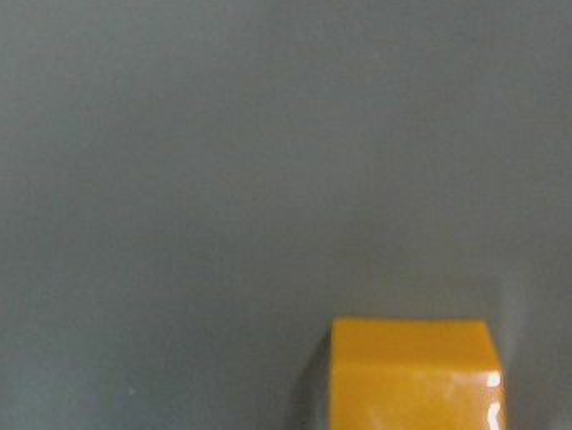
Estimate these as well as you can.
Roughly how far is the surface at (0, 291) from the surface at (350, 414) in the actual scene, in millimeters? 77 mm
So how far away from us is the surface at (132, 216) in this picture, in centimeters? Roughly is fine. 16 cm
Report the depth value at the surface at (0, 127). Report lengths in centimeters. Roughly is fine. 15 cm
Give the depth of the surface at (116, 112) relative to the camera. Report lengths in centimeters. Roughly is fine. 15 cm
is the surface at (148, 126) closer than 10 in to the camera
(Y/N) Y
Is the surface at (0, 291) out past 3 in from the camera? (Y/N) Y
